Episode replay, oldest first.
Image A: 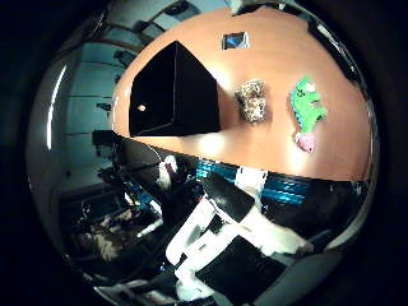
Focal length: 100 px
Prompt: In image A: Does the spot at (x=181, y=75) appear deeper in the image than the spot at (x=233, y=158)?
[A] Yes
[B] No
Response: [B] No

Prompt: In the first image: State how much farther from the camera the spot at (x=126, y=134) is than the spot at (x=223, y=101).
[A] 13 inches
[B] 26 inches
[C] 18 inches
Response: [B] 26 inches

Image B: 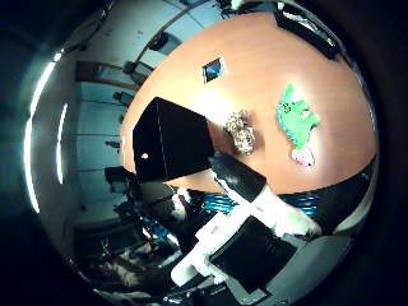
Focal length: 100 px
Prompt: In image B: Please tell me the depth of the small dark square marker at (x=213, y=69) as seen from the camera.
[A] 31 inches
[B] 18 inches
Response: [B] 18 inches

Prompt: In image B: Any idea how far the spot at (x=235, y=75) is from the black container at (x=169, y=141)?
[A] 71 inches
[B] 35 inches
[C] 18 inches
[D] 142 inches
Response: [C] 18 inches

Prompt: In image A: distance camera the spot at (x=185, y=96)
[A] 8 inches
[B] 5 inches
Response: [A] 8 inches

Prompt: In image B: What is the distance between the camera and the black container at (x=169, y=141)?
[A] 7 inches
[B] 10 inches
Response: [B] 10 inches

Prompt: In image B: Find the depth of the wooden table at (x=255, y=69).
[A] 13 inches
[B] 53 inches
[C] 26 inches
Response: [A] 13 inches

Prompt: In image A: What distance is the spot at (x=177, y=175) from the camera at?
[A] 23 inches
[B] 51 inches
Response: [B] 51 inches

